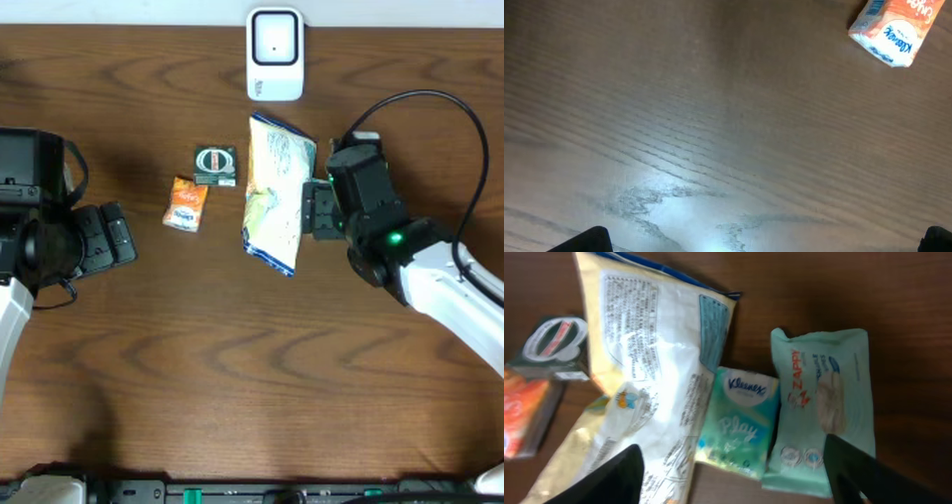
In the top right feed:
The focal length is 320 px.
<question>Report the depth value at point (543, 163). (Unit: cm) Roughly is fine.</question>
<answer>28 cm</answer>
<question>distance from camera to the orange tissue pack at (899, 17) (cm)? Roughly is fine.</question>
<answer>23 cm</answer>
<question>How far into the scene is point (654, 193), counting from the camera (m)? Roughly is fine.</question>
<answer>0.29 m</answer>
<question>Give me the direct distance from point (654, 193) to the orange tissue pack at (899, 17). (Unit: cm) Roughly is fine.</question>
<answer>24 cm</answer>
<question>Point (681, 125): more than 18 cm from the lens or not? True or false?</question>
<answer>true</answer>
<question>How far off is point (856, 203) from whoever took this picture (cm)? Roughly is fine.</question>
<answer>29 cm</answer>
